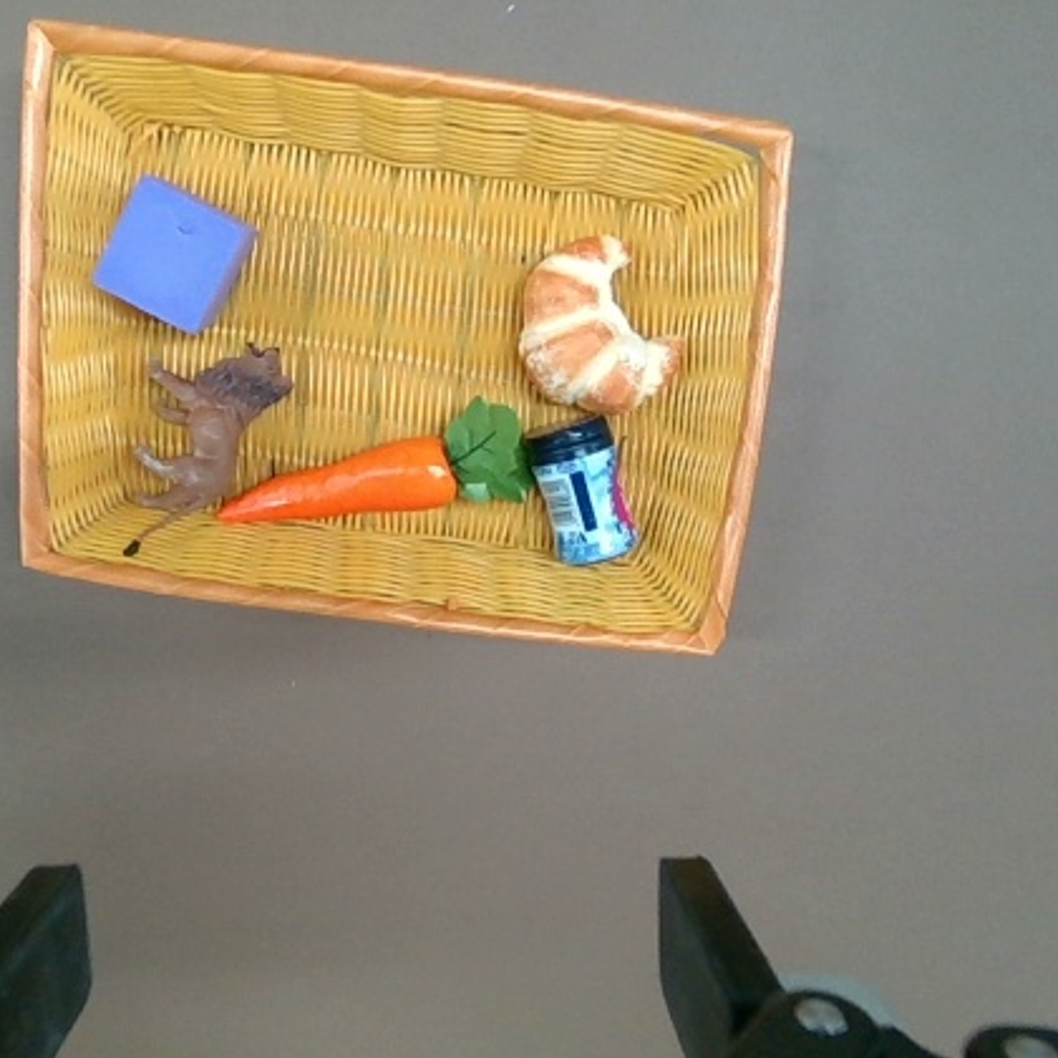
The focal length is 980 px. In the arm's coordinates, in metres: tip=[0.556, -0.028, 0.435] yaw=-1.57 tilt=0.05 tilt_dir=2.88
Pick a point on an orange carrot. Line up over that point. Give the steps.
Orange carrot: pixel (399, 477)
Going straight down, the gripper lands at: (425, 506)
Error right in the image ≈ -0.015 m
Error up in the image ≈ 0.017 m
Image right, in the arm's axes = (cos(yaw), sin(yaw)) = (cos(-1.57), sin(-1.57)) = (0.001, -1.000)
Image up, in the arm's axes = (-sin(yaw), cos(yaw)) = (1.000, 0.001)
Move = error right × image right + error up × image up = -0.015 × (0.001, -1.000) + 0.017 × (1.000, 0.001) = (0.017, 0.015) m
New position = tip + move = (0.556, -0.028) + (0.017, 0.015) = (0.573, -0.013) m
Distance to move = √(0.017² + 0.015²) = 0.023 m
Lined up already (within 0.02 m)? 0.023 ≥ 0.02, so no
